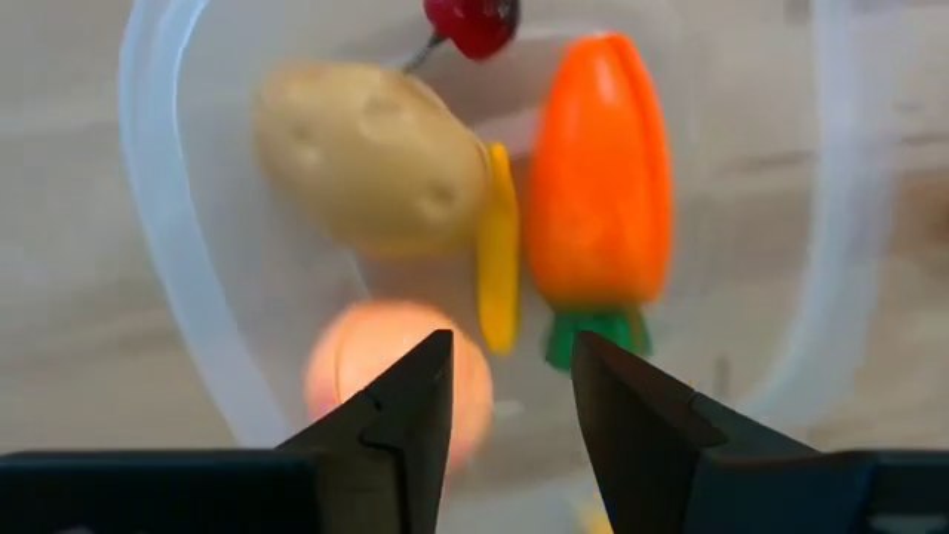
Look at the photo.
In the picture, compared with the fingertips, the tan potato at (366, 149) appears higher.
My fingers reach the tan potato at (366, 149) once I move 3.4 cm left, 4.5 cm up and 0.8 cm forward.
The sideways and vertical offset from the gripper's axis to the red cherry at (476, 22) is 1.1 cm left and 7.2 cm up.
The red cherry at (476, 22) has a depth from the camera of 11.6 cm.
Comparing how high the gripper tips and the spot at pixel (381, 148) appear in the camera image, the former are lower.
